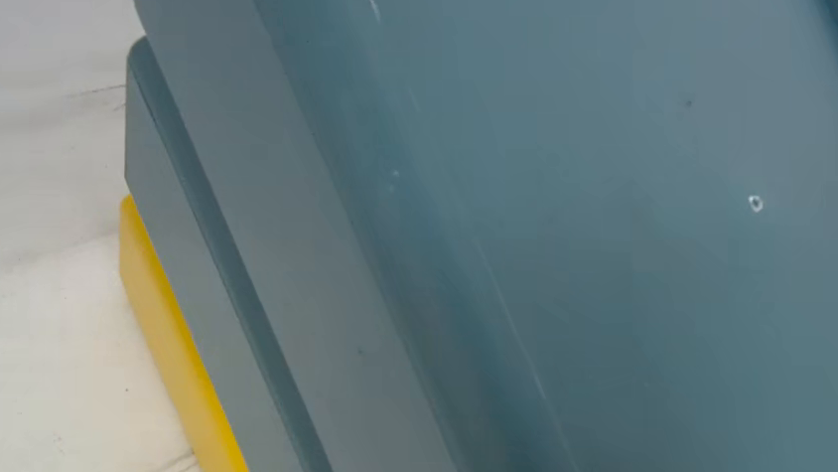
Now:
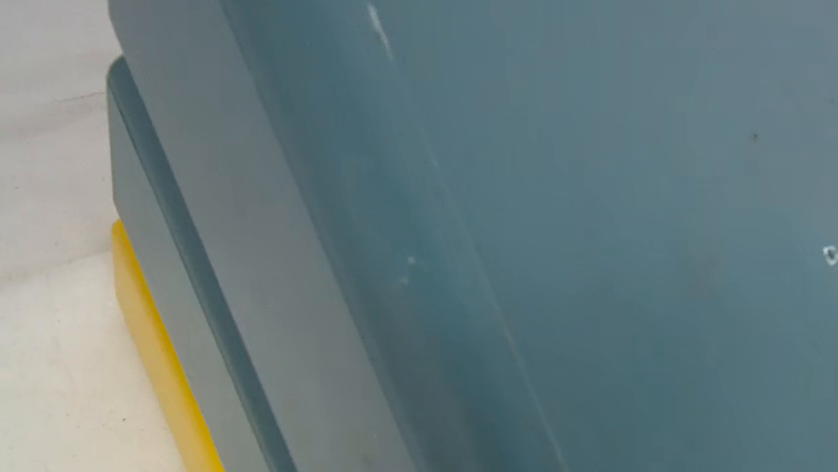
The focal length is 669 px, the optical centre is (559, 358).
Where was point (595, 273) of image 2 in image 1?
[547, 203]
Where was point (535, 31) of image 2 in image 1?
[497, 7]
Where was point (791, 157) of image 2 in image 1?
[721, 122]
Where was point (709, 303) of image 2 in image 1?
[646, 235]
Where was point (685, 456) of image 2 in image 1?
[624, 353]
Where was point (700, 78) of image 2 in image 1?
[640, 53]
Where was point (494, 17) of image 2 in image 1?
out of view
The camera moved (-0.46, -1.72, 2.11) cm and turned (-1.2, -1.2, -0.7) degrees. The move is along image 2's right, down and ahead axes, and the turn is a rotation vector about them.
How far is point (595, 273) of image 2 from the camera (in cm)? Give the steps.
Match in image 1: (547, 203)
Lens distortion: small, but non-square pixels can throw off triangulation
Estimated depth ≈ 10.1 cm
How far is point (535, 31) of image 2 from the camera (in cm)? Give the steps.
Match in image 1: (497, 7)
Lens distortion: small, but non-square pixels can throw off triangulation
Estimated depth ≈ 10.5 cm
